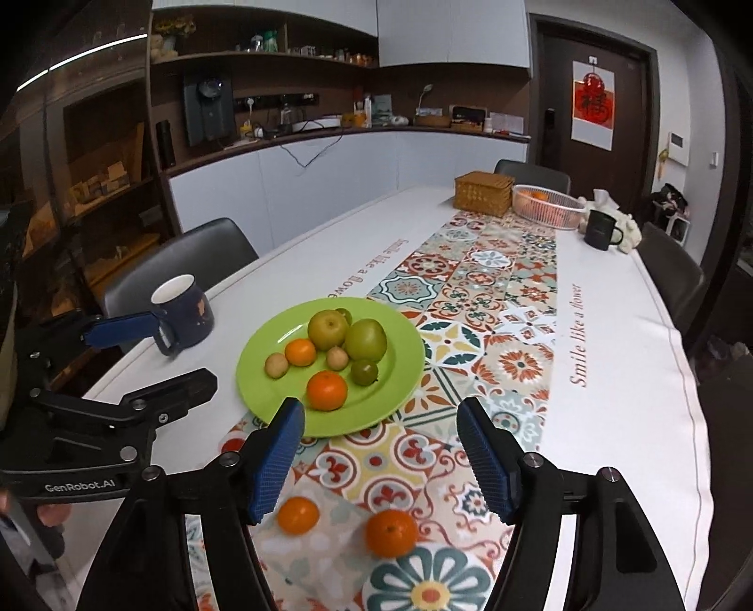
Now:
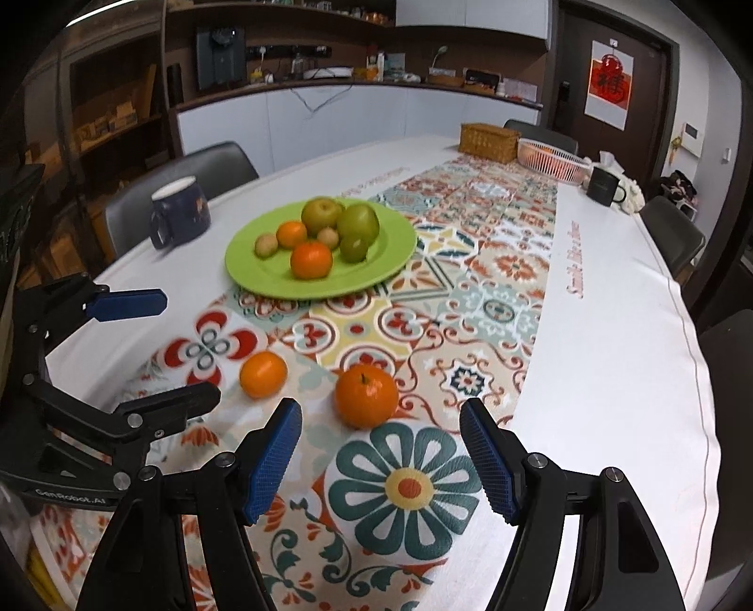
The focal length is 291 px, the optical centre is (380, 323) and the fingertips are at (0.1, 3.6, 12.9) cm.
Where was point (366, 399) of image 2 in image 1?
[393, 542]
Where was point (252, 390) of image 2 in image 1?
[290, 529]
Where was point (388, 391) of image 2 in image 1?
[410, 531]
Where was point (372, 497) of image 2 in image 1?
[401, 604]
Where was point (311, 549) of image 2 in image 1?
out of view
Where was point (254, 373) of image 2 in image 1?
[290, 517]
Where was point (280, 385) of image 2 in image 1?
[314, 524]
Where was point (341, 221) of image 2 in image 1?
[349, 340]
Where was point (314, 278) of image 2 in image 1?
[330, 410]
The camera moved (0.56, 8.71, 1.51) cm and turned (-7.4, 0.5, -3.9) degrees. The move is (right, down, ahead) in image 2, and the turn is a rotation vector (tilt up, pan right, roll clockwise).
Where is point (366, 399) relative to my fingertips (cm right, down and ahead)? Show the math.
Match in image 1: (393, 542)
Lens distortion: too large to triangulate
Depth ≈ 16.2 cm
Right of the camera = (x − centre x) × depth ÷ focal length = (366 − 380) × 16.2 ÷ 291 = -0.8 cm
Down from the camera = (y − centre y) × depth ÷ focal length = (399 − 323) × 16.2 ÷ 291 = 4.2 cm
From the fingertips = (right, down, depth) − fingertips = (-0.8, 4.2, 16.2) − (0.1, 3.6, 12.9) = (-0.9, 0.6, 3.3) cm
Would closing now pinch that exact spot? no
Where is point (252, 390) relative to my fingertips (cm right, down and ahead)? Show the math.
Match in image 1: (290, 529)
Lens distortion: too large to triangulate
Depth ≈ 17.7 cm
Right of the camera ≈ -8.5 cm
Down from the camera ≈ 4.4 cm
From the fingertips = (right, down, depth) − fingertips = (-8.5, 4.4, 17.7) − (0.1, 3.6, 12.9) = (-8.6, 0.8, 4.8) cm
Would closing now pinch that exact spot? no
